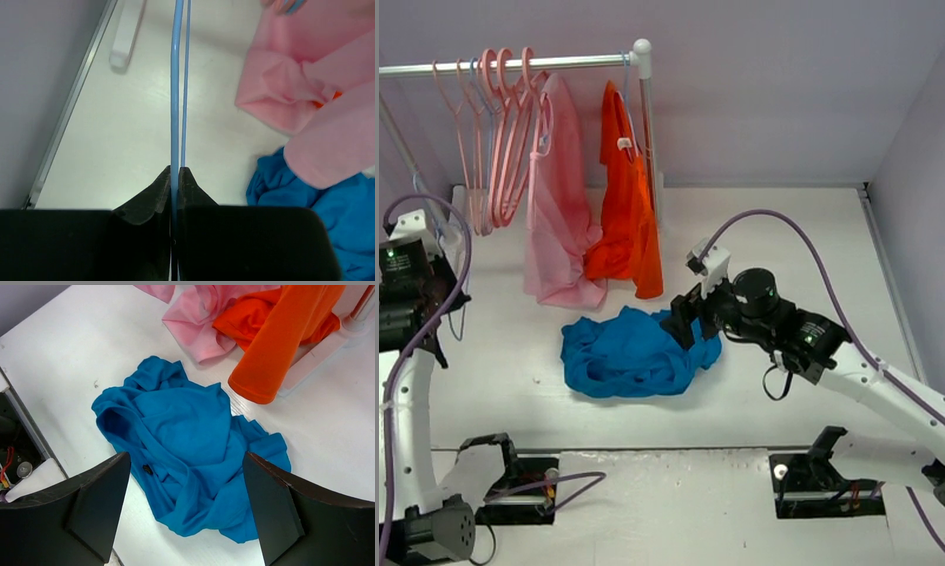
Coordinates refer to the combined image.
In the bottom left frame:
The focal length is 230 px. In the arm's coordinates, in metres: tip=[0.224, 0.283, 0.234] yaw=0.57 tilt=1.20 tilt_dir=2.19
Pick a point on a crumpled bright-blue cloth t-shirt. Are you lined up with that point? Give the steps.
Crumpled bright-blue cloth t-shirt: at (182, 419)
Where the gripper would land if it went straight down: (204, 483)
Offset right in the picture ≈ -0.031 m
Offset up in the picture ≈ 0.095 m
Picture right, in the arm's axes = (cos(yaw), sin(yaw)) = (cos(0.57), sin(0.57)) = (0.842, 0.540)
Picture up, in the arm's axes = (-sin(yaw), cos(yaw)) = (-0.540, 0.842)
Move = offset right × picture right + offset up × picture up = -0.031 × (0.842, 0.540) + 0.095 × (-0.540, 0.842) = (-0.077, 0.063) m
New position = tip + move = (0.224, 0.283) + (-0.077, 0.063) = (0.147, 0.346) m
Length of the move = √((-0.077)² + 0.063²) = 0.099 m
Lined up (within 0.02 m)? 0.099 ≥ 0.02, so no
